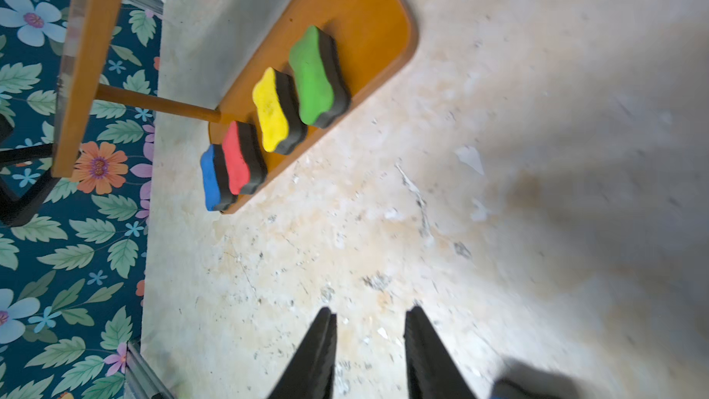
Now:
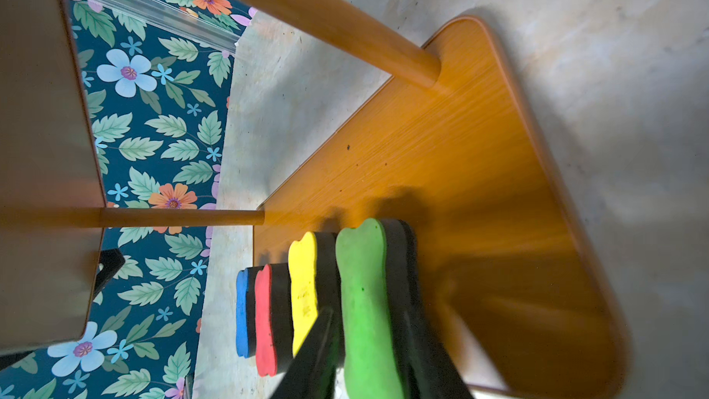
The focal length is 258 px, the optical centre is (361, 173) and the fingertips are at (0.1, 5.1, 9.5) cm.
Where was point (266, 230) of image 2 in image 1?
[222, 125]
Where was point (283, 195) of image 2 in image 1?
[238, 86]
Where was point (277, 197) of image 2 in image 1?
[232, 92]
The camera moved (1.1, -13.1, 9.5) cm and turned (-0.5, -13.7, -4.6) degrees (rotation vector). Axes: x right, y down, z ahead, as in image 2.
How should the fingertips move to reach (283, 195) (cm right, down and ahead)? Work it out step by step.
In image 1: (238, 86)
Lens distortion: small, but non-square pixels can throw off triangulation
Depth ≈ 24.7 cm
Right of the camera ≈ -7.4 cm
Down from the camera ≈ 1.9 cm
From the fingertips = (right, down, depth) − fingertips = (-7.4, 1.9, 24.7) − (0.1, 5.1, 9.5) = (-7.5, -3.2, 15.2) cm
Between the fingers? no
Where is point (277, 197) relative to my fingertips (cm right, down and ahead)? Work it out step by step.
In image 1: (232, 92)
Lens distortion: small, but non-square pixels can throw off triangulation
Depth ≈ 25.9 cm
Right of the camera ≈ -8.5 cm
Down from the camera ≈ 2.2 cm
From the fingertips = (right, down, depth) − fingertips = (-8.5, 2.2, 25.9) − (0.1, 5.1, 9.5) = (-8.6, -2.9, 16.4) cm
Between the fingers? no
